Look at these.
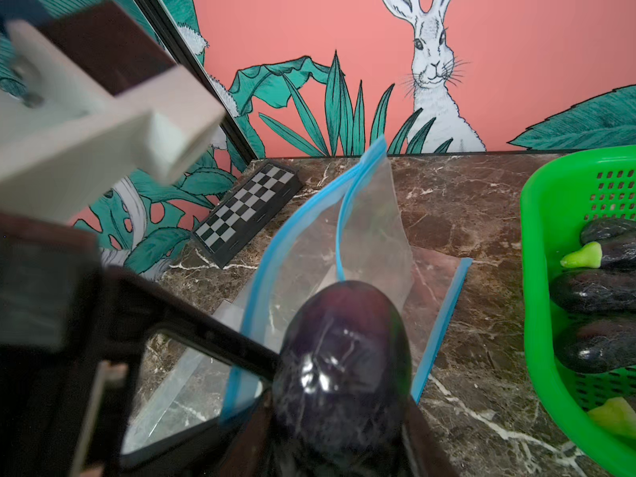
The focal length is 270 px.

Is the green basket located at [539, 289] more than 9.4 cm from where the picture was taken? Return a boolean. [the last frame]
true
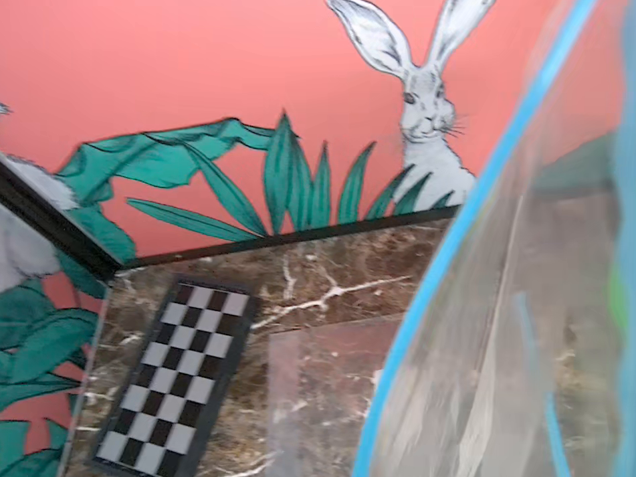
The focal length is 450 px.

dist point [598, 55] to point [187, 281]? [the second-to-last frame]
72.6 cm
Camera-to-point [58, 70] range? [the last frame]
52.9 cm
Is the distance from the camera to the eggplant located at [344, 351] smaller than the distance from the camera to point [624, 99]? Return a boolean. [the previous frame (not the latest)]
true
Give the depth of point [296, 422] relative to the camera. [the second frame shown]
52.1 cm
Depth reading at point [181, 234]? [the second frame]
72.2 cm
